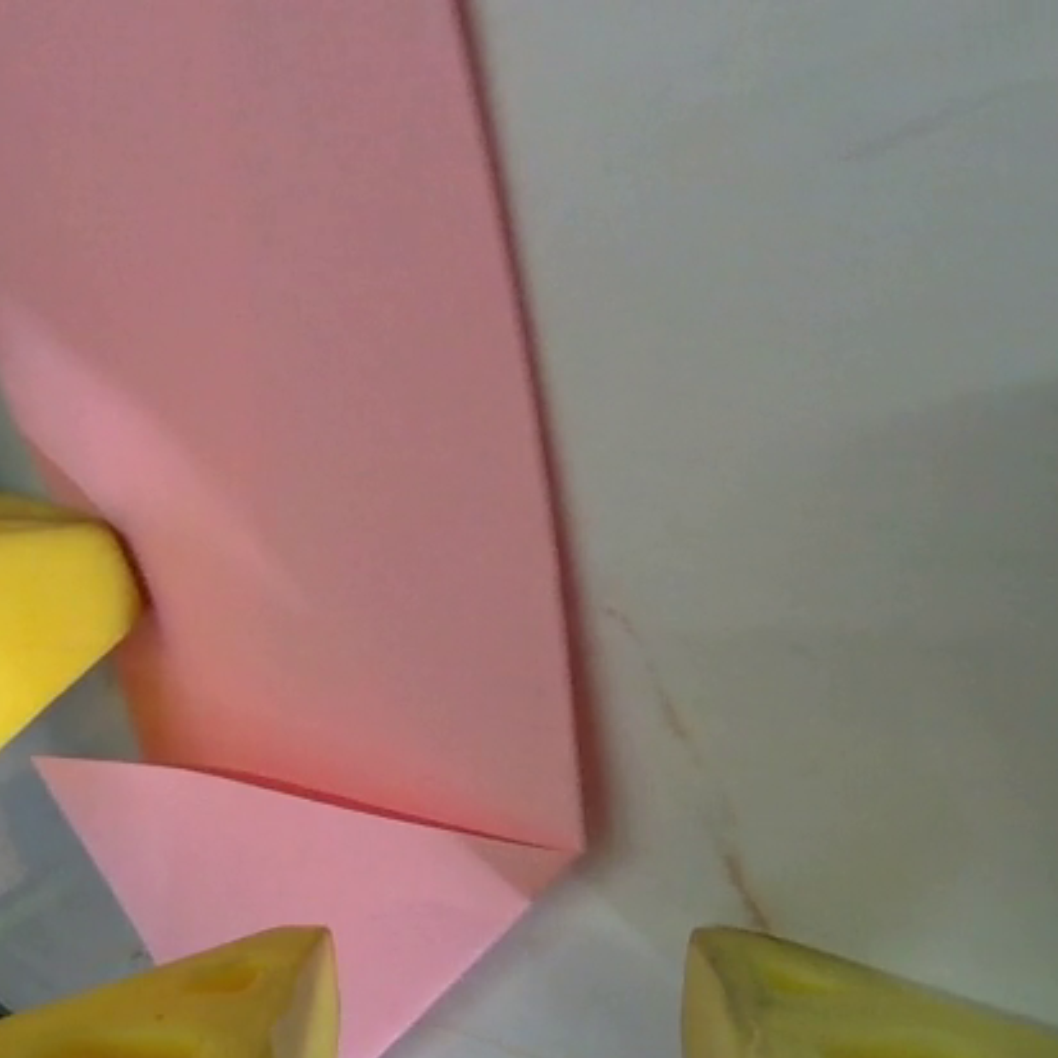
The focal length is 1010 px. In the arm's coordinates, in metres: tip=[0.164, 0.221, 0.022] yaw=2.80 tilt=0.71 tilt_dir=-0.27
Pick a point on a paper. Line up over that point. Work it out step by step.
Paper: at (213, 216)
Going straight down, the gripper lands at: (593, 898)
Error right in the image ≈ -0.049 m
Error up in the image ≈ 0.062 m
Image right, in the arm's axes = (cos(yaw), sin(yaw)) = (cos(2.80), sin(2.80)) = (-0.942, 0.335)
Image up, in the arm's axes = (-sin(yaw), cos(yaw)) = (-0.335, -0.942)
Move = error right × image right + error up × image up = -0.049 × (-0.942, 0.335) + 0.062 × (-0.335, -0.942) = (0.025, -0.075) m
Target = tip + move = (0.164, 0.221) + (0.025, -0.075) = (0.189, 0.146) m
Distance to move = √(0.025² + (-0.075)²) = 0.079 m
Lined up before moving (within 0.02 m)? 0.079 ≥ 0.02, so no
